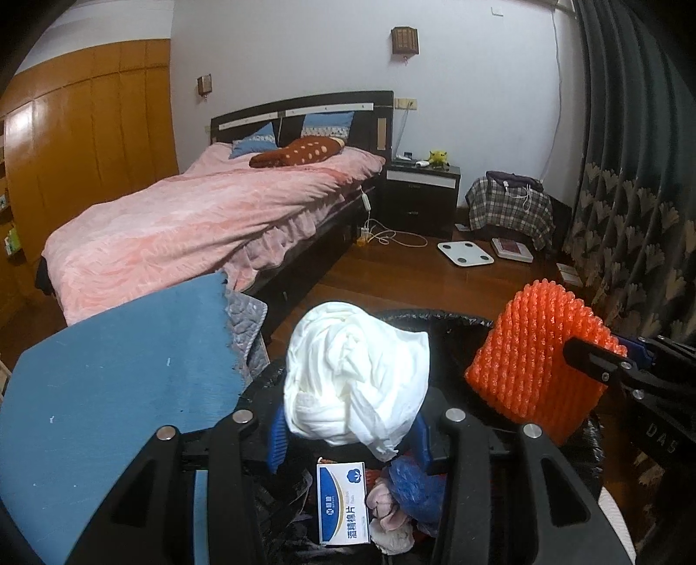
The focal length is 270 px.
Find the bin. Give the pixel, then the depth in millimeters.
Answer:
[439, 314], 303 millimeters

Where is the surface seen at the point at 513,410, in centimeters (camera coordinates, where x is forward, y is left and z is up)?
(13.0, -10.2, -7.1)

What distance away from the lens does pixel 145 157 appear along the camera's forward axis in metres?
2.145

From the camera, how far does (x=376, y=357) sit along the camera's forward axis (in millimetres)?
86

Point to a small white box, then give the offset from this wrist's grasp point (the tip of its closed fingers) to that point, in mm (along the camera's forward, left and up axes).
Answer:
(343, 504), offset (89, 4, -187)

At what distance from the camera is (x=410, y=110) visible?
155.2cm

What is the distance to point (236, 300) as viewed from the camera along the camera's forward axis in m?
0.479

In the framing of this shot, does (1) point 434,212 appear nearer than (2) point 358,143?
Yes

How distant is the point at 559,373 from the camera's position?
0.119 metres

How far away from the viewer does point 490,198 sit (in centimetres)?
146.2

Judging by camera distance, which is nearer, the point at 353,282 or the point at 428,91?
the point at 353,282

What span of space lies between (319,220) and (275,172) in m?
0.345

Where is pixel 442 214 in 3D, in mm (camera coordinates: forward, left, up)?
(1576, -604, 523)

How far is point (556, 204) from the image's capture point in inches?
52.75

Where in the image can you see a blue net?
(413, 487)

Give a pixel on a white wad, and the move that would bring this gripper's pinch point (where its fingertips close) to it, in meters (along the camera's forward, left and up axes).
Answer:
[356,383], offset (-0.049, -0.003, 0.007)

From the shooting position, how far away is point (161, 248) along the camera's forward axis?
1.838ft

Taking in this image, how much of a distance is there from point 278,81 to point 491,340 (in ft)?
8.394

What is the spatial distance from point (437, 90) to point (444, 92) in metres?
0.052

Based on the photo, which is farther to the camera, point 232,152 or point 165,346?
point 232,152

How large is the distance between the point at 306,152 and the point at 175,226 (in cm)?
102.3
